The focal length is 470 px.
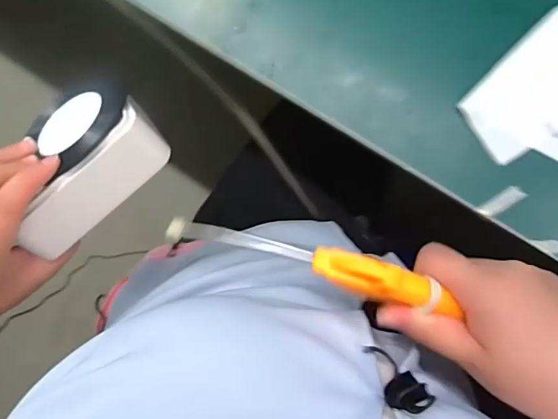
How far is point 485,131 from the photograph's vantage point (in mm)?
355

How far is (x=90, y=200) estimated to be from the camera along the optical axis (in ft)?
1.111

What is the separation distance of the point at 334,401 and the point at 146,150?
212mm

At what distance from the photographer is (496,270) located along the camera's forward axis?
0.275 meters

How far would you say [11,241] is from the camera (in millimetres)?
300

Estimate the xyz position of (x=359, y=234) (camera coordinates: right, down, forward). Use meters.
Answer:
(0.076, 0.024, 0.450)

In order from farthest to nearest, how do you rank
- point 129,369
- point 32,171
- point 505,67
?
point 505,67, point 32,171, point 129,369

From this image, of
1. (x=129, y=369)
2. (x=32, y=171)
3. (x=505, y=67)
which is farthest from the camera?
(x=505, y=67)

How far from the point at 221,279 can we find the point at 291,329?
0.371 feet

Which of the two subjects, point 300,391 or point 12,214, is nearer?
point 300,391

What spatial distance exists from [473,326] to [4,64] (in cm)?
157.2

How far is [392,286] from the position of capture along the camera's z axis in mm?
267

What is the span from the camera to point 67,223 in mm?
333

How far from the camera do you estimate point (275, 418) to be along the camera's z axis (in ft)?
0.746

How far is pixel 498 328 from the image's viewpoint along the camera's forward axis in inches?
10.51

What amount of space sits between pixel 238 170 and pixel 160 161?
0.237m

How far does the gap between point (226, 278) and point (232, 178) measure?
0.223 m

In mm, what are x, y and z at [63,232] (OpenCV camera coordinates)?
(-158, 17, 332)

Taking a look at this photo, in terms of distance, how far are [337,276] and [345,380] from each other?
58 millimetres

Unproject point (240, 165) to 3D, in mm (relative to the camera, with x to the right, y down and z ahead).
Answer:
(-48, -54, 574)

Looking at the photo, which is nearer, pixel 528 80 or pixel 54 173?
pixel 54 173

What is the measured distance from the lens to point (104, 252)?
96.0 cm

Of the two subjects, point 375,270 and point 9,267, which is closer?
point 375,270
